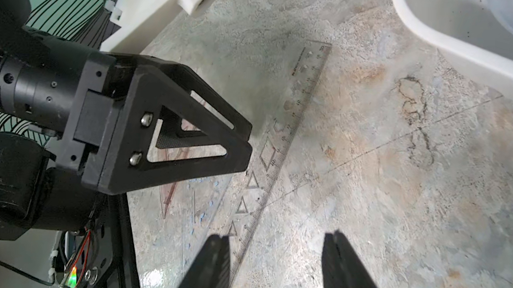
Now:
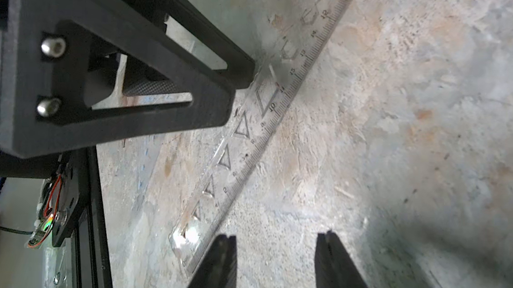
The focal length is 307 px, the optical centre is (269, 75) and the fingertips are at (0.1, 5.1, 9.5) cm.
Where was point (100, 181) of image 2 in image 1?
[134, 246]
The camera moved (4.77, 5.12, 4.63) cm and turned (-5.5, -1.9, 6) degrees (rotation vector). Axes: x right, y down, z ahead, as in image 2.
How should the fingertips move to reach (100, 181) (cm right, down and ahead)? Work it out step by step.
Match in image 1: (134, 246)
Lens distortion: small
Corrected for the turn = (134, 246) rotated by (5.5, 1.9, -6) degrees = (168, 219)
Disparity in x = 168 - 100 = 68 px
Pixels from centre = 168 - 269 = -101 px
Depth = (focal length · move right - pixels from centre · move ahead) / disparity = (307 · 4.77 - (-101) · 4.63) / 68 = (1464.39 - (-467.63)) / 68 = 1932.02 / 68 = 28.4 cm
Right of the camera ≈ -15.7 cm
Down from the camera ≈ 9.3 cm
From the fingertips = (right, down, depth) - fingertips = (-15.7, 9.3, 28.4) - (0.1, 5.1, 9.5) = (-15.8, 4.2, 18.9) cm
Between the fingers? no
